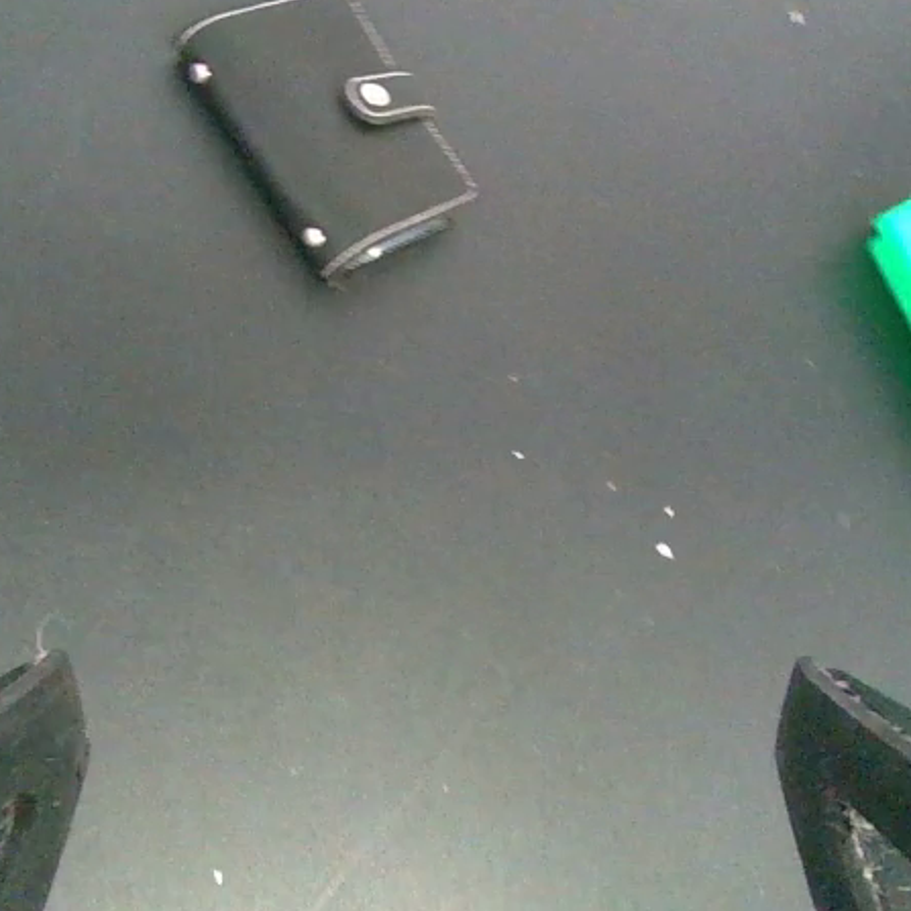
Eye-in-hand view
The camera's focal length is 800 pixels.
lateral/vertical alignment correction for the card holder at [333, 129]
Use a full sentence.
Aiming the tool tip at the card holder without moving forward requires 0.040 m to the left and 0.045 m up.
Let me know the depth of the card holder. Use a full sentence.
The image puts the card holder at a depth of 0.298 m.
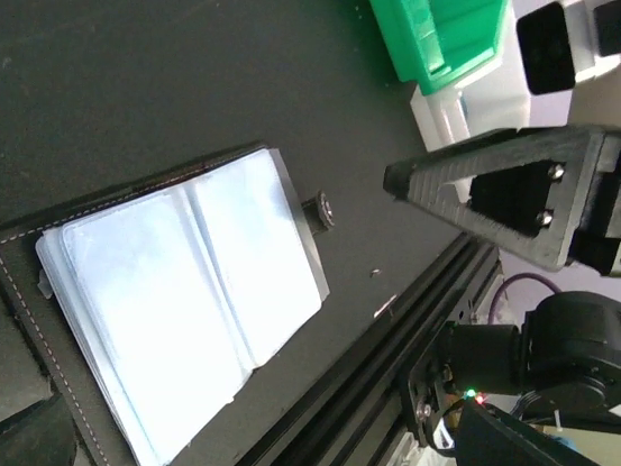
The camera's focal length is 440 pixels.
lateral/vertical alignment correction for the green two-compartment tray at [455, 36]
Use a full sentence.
Aiming the tool tip at the green two-compartment tray without moving forward requires 0.176 m to the right and 0.095 m up.
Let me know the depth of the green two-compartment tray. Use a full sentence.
The image puts the green two-compartment tray at a depth of 0.414 m.
